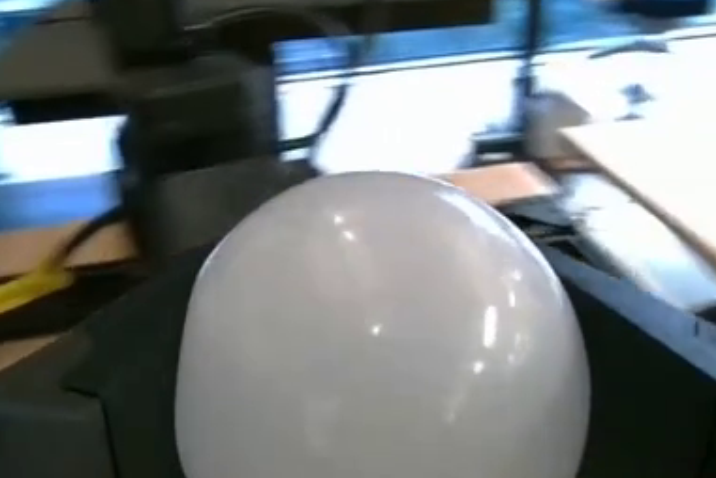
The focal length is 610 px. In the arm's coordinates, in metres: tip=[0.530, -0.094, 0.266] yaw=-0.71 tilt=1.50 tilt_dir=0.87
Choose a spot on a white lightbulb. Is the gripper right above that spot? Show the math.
White lightbulb: pixel (386, 367)
Where the gripper would land: below the image
Offset right in the image ≈ -0.001 m
Offset up in the image ≈ -0.035 m, ignoring height (the point only appears above the landing spot because of the viewpoint)
Image right, in the arm's axes = (cos(yaw), sin(yaw)) = (cos(-0.71), sin(-0.71)) = (0.758, -0.652)
Image up, in the arm's axes = (-sin(yaw), cos(yaw)) = (0.652, 0.758)
Move = offset right × image right + offset up × image up = -0.001 × (0.758, -0.652) + (-0.035) × (0.652, 0.758) = (-0.024, -0.026) m
New position = tip + move = (0.530, -0.094) + (-0.024, -0.026) = (0.506, -0.120) m
Distance to move = √((-0.024)² + (-0.026)²) = 0.035 m
Lined up (within 0.02 m)? 0.035 ≥ 0.02, so no
